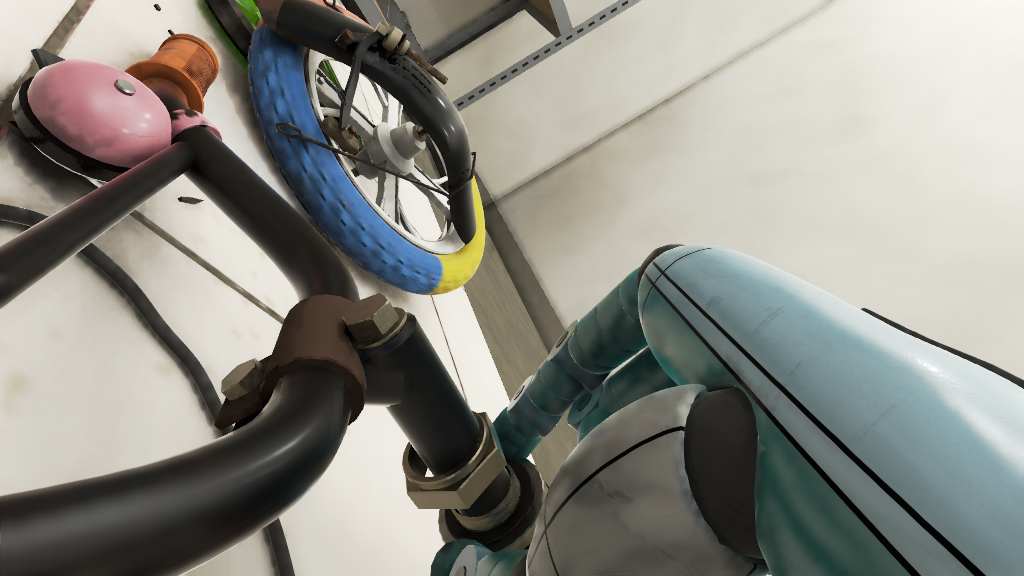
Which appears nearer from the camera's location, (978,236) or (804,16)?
(978,236)

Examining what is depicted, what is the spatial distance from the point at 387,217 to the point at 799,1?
2.532 m

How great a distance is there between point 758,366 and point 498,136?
87.15 inches

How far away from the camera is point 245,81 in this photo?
1.392ft

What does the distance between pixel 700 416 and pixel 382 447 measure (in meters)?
0.253

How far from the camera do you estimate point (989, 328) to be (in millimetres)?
1362

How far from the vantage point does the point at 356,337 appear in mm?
144

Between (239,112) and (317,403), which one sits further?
(239,112)

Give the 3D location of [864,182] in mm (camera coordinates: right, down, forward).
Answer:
(1162, -348, 1740)

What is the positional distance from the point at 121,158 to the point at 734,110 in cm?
233.5

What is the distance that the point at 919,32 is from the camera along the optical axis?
2.010m

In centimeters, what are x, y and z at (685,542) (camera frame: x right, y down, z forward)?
(2.7, 3.9, 8.1)

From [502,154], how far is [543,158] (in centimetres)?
20.0

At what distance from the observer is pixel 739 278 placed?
0.347ft

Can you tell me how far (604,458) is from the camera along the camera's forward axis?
0.300 ft

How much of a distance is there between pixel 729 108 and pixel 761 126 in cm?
18.1

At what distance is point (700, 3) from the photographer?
210.0 centimetres

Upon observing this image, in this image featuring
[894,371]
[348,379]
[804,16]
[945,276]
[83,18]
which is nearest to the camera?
[894,371]

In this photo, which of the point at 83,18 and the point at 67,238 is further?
the point at 83,18

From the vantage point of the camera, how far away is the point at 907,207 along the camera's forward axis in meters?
1.633

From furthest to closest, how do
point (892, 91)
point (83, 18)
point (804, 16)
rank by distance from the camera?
point (804, 16), point (892, 91), point (83, 18)

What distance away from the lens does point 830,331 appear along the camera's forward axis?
0.081m

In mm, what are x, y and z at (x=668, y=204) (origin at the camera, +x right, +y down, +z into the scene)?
(596, -318, 2010)
